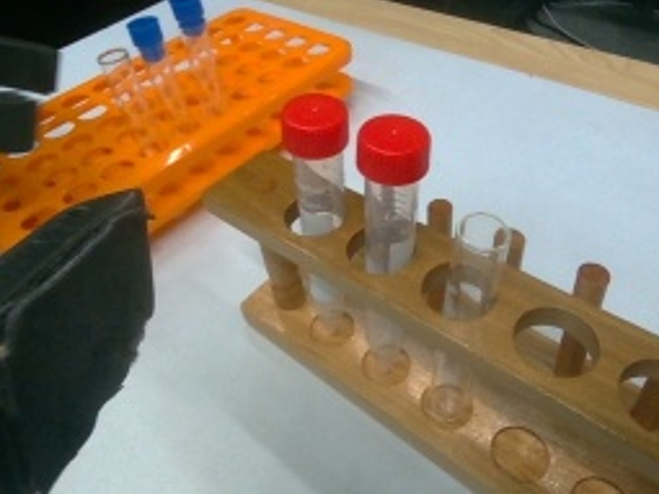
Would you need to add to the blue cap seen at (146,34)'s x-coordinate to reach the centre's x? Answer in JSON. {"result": "yes"}
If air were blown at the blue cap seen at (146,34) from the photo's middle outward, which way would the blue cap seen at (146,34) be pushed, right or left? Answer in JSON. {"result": "left"}
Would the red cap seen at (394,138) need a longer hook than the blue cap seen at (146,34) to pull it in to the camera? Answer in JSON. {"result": "no"}
